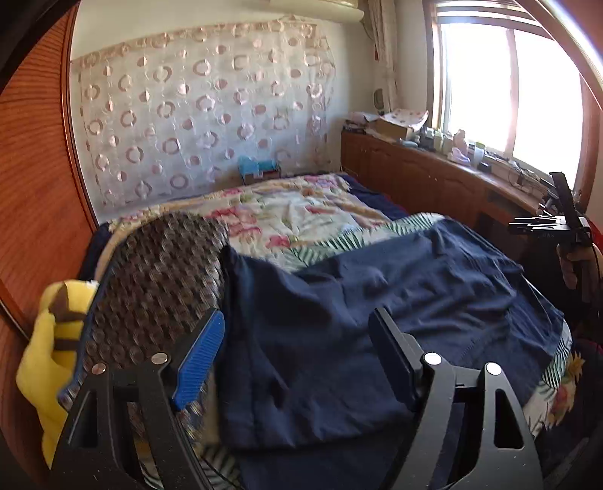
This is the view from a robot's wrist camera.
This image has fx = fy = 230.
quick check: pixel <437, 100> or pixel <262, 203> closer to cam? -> pixel <262, 203>
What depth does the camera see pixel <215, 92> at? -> 1.38 meters
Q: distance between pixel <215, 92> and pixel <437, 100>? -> 1.77 meters
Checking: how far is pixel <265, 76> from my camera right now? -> 1.44 meters
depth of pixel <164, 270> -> 0.23 meters
